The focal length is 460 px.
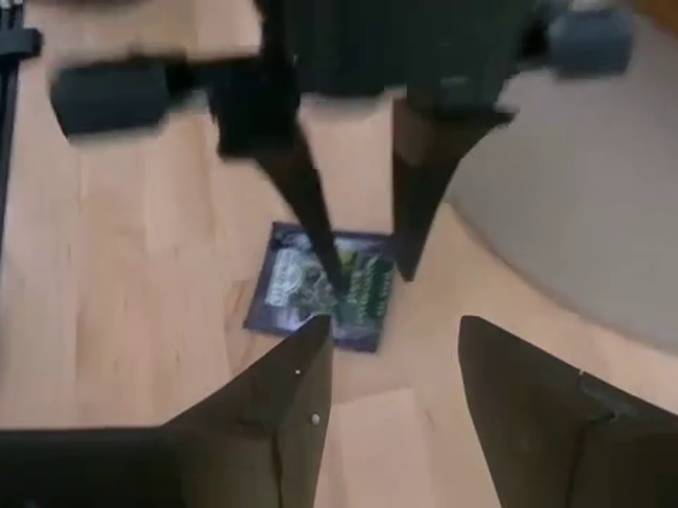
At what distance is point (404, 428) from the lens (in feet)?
0.72

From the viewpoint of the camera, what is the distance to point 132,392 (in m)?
0.26

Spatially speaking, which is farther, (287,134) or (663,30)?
(663,30)

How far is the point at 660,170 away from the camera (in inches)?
9.31

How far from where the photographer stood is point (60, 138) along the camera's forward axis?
33.8 centimetres

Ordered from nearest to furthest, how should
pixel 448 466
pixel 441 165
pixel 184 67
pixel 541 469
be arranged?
pixel 541 469, pixel 184 67, pixel 441 165, pixel 448 466

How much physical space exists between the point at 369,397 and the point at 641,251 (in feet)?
0.51

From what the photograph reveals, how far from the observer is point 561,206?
0.790ft

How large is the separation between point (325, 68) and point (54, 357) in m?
0.26

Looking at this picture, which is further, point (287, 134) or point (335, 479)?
point (335, 479)

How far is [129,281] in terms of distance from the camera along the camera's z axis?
0.925 ft

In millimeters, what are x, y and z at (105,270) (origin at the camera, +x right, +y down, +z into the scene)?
(-144, 10, 289)

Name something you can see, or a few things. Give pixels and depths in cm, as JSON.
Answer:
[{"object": "dark packet", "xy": [286, 288], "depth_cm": 25.8}]

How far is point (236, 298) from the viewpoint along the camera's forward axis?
0.861 ft

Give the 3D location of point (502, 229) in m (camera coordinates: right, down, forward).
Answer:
(0.088, -0.013, 0.243)

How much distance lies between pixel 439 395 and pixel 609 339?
8.6 cm

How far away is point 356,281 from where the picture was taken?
0.818 feet
